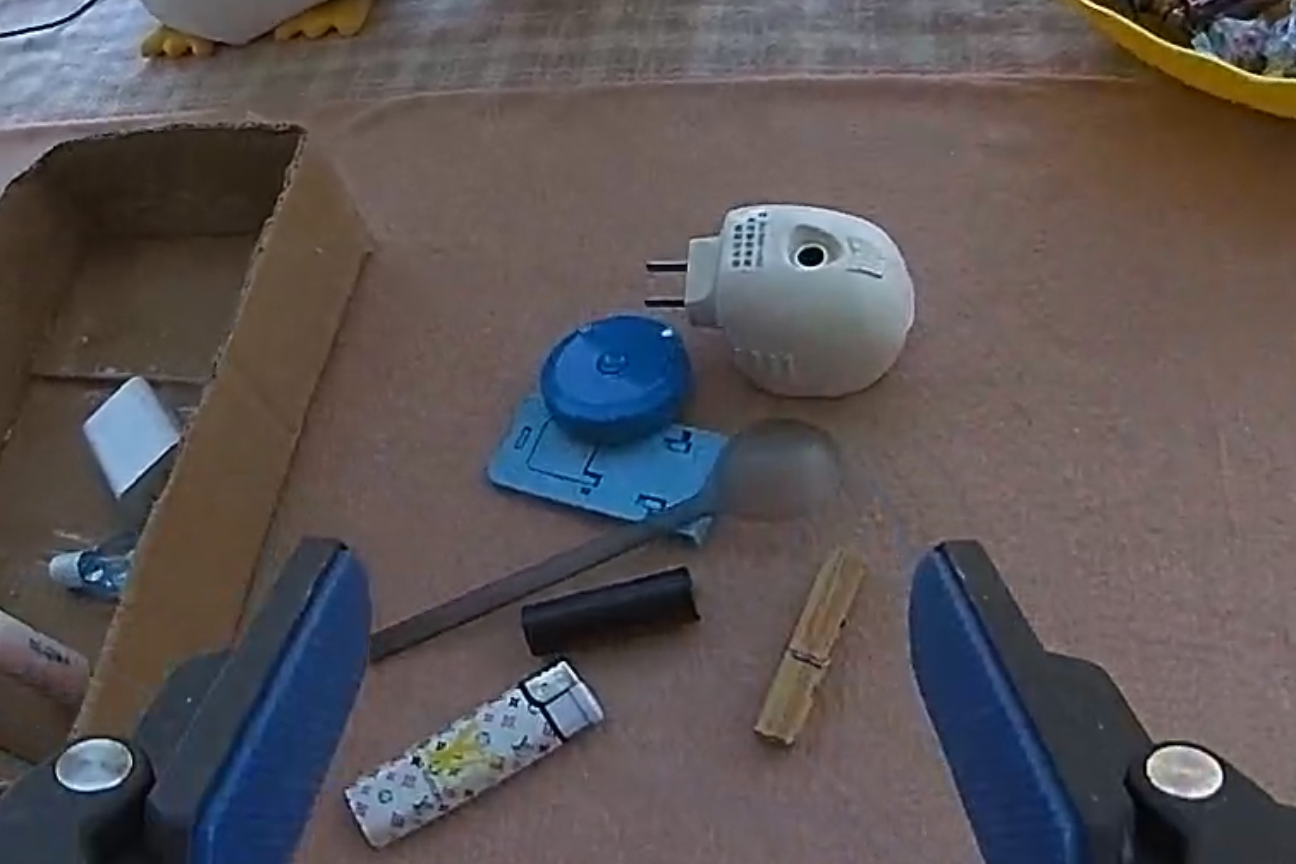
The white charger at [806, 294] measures 7.3 cm across.
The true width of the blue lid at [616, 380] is 4.8 cm.
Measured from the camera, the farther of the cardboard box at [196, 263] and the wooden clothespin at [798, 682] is the cardboard box.
